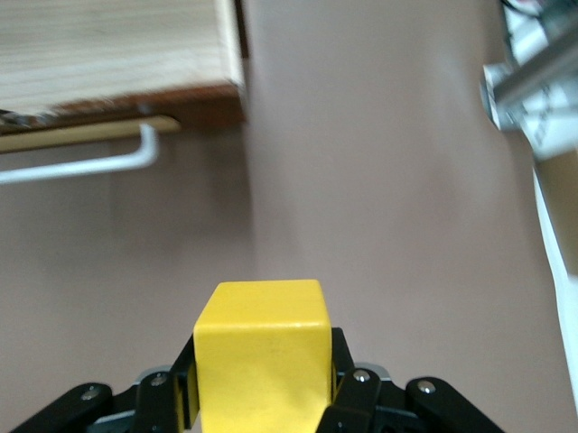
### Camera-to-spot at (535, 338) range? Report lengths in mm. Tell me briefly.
Depth: 428 mm.

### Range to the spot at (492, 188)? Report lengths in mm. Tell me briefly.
It's about 446 mm away.

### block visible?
yes

